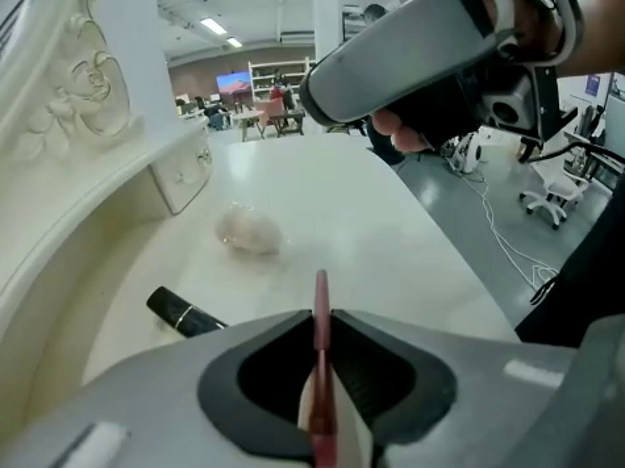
Would you say the black lipstick tube or the pale translucent puff is farther from the camera?
Options: the pale translucent puff | the black lipstick tube
Answer: the pale translucent puff
What is the true length of the pale translucent puff, not its size in pixels?
Options: 7.9 cm | 3.9 cm | 5.5 cm | 2.7 cm
Answer: 5.5 cm
